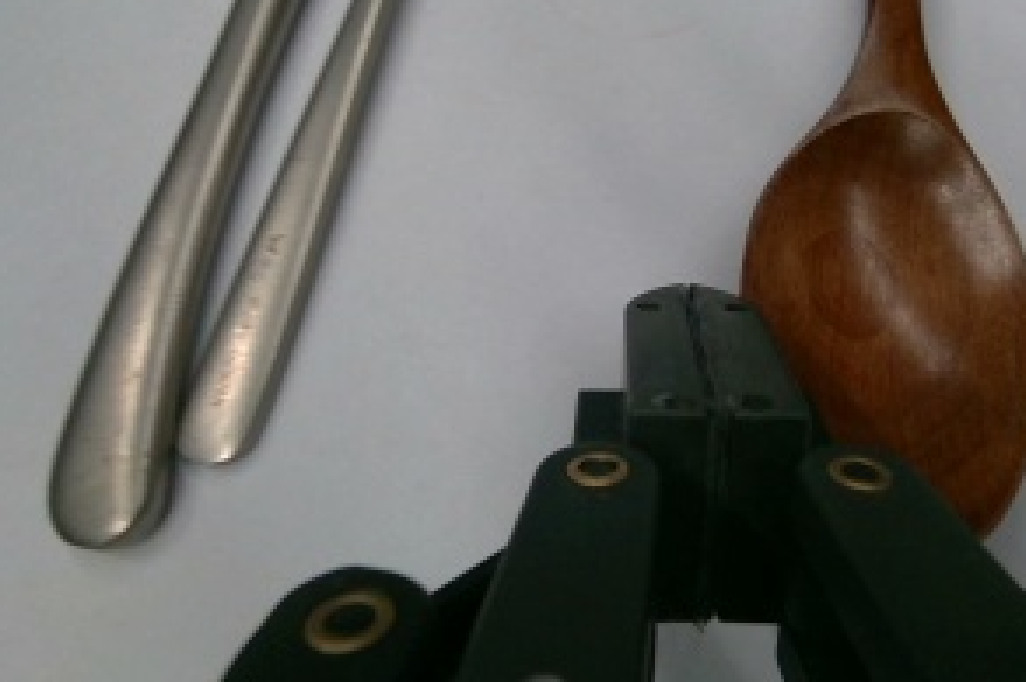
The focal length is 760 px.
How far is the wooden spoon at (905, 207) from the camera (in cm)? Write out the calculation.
Actual span: about 2.9 cm
Opposite edges: (746, 252), (992, 184)
Span in the image = sqrt((992 - 746)^2 + (252 - 184)^2) = 255 px
Distance from the camera = focal length * actual span / span in the image = 760 * 2.9 / 255 = 8.6 cm
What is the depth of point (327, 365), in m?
0.122
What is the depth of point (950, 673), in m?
0.046
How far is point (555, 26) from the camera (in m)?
0.142
